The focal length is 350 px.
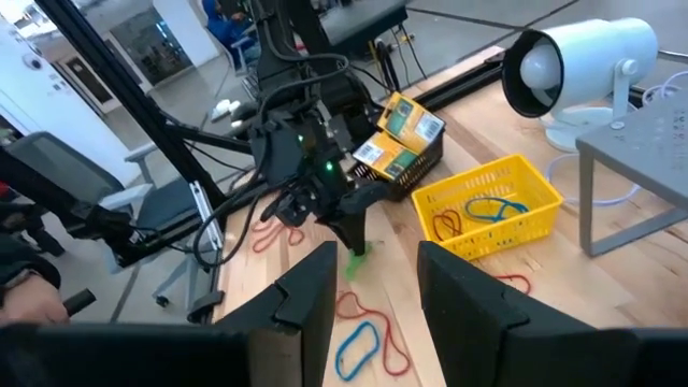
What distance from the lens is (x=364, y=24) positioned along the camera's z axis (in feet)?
3.648

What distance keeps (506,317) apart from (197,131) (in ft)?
2.377

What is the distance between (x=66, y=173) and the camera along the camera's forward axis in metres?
1.677

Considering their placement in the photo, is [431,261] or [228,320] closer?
[228,320]

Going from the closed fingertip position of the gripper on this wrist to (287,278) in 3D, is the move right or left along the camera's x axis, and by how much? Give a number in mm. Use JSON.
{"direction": "left", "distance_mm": 23}

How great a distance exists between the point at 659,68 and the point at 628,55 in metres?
2.160

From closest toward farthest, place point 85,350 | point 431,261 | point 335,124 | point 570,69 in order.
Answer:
1. point 85,350
2. point 431,261
3. point 570,69
4. point 335,124

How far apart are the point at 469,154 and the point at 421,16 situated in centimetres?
479.7

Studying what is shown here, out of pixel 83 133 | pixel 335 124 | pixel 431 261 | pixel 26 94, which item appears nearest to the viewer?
pixel 431 261

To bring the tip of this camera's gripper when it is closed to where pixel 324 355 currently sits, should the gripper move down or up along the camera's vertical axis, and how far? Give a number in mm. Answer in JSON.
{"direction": "down", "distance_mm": 19}

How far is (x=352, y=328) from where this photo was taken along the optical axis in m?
0.433

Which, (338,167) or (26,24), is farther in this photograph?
(26,24)

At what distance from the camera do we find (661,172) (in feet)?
0.785

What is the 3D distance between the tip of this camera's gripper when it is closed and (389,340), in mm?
330

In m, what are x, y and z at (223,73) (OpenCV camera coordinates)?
(-1.789, -1.796, 5.131)

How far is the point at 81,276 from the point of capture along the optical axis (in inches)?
116.08

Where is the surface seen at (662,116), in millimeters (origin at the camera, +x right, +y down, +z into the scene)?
(255, -63, 277)

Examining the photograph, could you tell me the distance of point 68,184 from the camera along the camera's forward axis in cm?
162.3

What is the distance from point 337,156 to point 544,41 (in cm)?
30.1

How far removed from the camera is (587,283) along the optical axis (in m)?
0.356

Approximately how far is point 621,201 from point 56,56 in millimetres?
5567

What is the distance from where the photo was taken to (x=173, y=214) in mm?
1676

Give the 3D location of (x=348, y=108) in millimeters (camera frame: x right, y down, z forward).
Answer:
(9, -180, 721)

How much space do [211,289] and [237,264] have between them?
60 millimetres

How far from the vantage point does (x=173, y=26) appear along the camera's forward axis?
5.115 m

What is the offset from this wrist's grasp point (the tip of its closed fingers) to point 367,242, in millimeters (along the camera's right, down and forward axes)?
(25, 54, 432)

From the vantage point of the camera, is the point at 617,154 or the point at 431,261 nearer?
the point at 431,261
